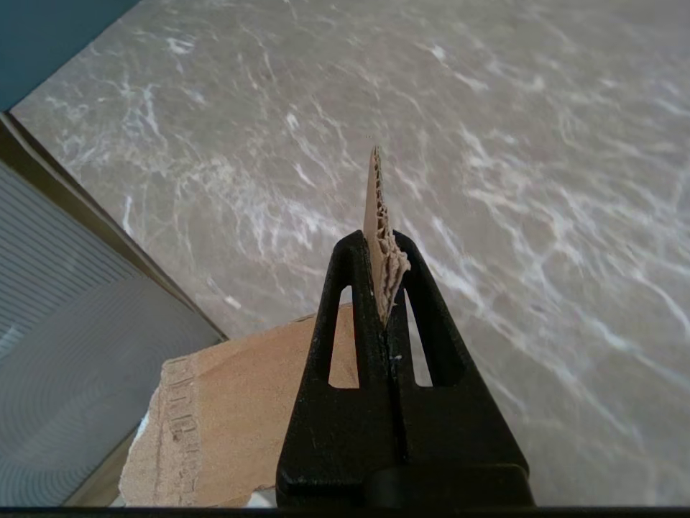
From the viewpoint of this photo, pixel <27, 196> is 668 mm away.
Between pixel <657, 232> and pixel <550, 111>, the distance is 85 mm.
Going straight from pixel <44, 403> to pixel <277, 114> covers 864 mm.
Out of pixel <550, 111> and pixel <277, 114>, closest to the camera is pixel <550, 111>.
